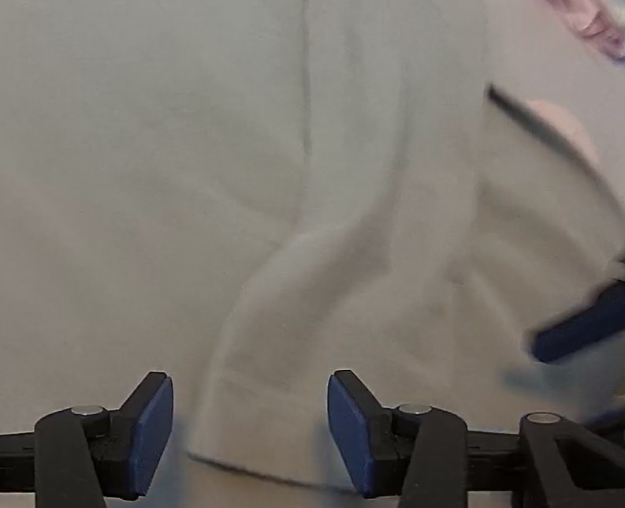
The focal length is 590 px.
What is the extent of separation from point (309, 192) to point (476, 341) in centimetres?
10.3

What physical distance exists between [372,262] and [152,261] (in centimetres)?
9.5

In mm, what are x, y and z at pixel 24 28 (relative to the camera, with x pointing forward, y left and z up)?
(252, 141, 112)

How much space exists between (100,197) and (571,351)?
0.200 meters

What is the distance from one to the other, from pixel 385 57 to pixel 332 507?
238mm

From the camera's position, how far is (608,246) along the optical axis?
0.326 m

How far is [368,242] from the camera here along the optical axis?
0.263 meters

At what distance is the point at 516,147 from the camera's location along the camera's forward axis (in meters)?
0.329

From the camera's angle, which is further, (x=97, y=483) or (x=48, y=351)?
(x=48, y=351)

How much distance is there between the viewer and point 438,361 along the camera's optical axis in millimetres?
252

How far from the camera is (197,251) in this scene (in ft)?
0.766

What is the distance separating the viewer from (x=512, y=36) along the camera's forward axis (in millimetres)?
392

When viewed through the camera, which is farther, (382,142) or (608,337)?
(382,142)

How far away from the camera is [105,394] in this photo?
0.642 ft

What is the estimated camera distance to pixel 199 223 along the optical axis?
0.784 ft

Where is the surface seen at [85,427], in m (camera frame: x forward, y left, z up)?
(0.100, 0.041, -0.032)

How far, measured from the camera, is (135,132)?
24.8cm

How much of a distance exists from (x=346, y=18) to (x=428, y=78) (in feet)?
0.194

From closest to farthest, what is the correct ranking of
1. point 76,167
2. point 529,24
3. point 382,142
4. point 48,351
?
1. point 48,351
2. point 76,167
3. point 382,142
4. point 529,24

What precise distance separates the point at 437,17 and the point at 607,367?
24.0 centimetres

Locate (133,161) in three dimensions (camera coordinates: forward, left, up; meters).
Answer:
(0.241, 0.076, 0.040)

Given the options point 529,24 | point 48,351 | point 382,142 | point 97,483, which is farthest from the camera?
point 529,24

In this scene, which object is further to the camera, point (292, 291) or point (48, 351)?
point (292, 291)
